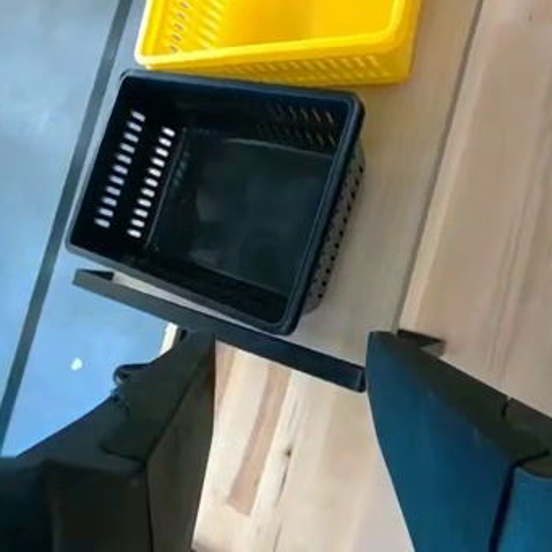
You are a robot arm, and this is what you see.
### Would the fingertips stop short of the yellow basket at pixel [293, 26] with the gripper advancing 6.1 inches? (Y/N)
Y

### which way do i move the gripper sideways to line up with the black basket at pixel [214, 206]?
left

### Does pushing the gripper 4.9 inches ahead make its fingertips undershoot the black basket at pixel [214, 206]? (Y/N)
Y

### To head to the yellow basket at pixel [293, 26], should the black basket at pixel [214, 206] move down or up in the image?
up

